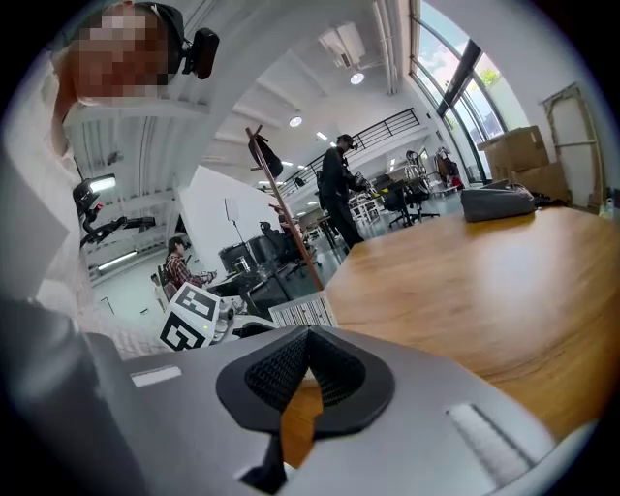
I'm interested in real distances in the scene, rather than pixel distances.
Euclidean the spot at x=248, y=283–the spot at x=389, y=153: 699 centimeters.
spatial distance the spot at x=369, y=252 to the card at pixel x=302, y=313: 59 centimeters.
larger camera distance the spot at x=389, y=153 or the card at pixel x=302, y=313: The spot at x=389, y=153.
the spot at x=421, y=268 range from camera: 36 centimeters.
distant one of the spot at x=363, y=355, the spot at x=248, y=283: The spot at x=248, y=283.
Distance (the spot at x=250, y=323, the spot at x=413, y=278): 39 centimeters.
